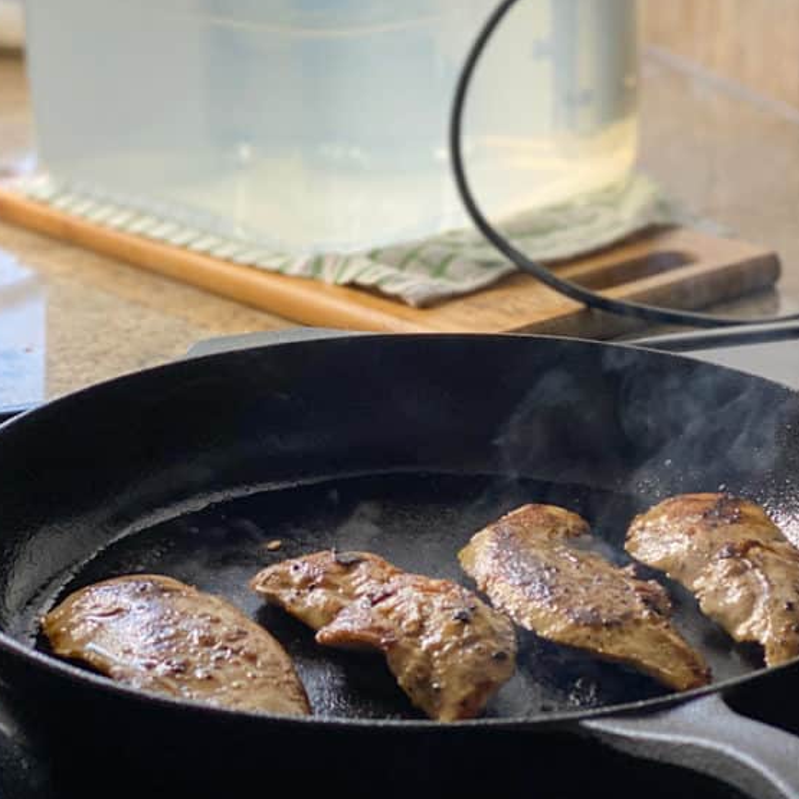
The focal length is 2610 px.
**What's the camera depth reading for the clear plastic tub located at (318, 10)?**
about 111 cm

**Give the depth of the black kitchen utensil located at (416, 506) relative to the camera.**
about 91 cm

